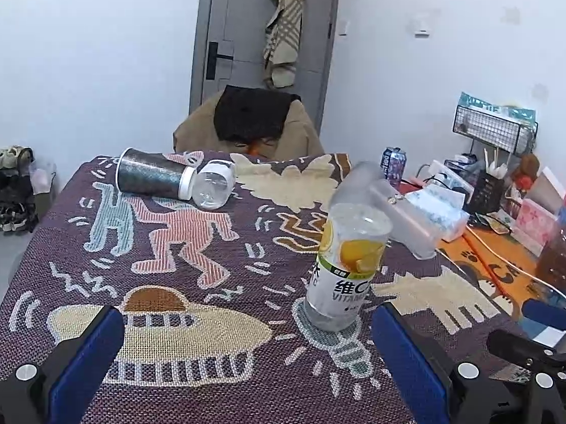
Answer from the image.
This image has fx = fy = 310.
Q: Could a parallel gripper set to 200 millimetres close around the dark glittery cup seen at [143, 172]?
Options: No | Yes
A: Yes
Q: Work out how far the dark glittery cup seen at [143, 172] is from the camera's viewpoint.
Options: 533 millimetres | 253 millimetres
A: 533 millimetres
